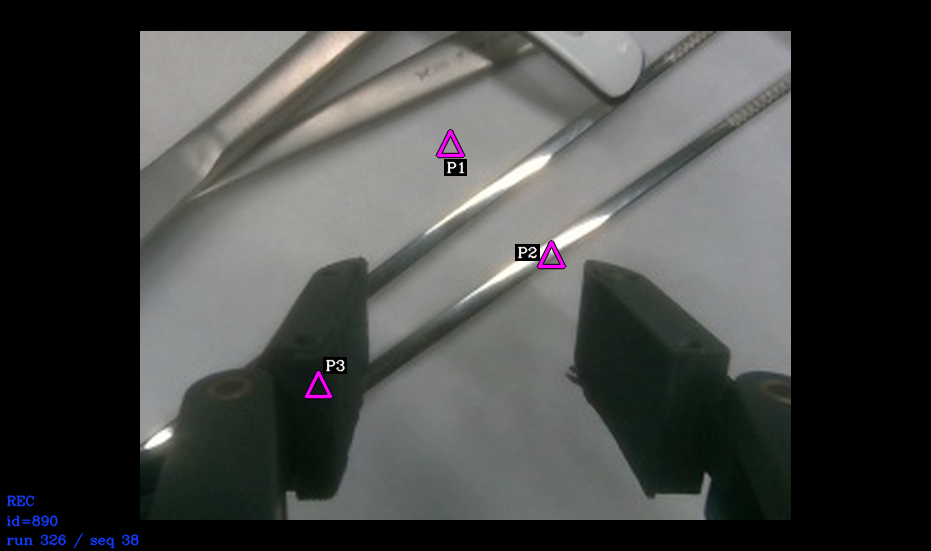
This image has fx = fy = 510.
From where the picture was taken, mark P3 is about 6.8 cm away.
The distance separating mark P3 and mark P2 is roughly 7.8 cm.
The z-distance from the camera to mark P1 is 13.0 cm.
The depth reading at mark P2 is 13.1 cm.
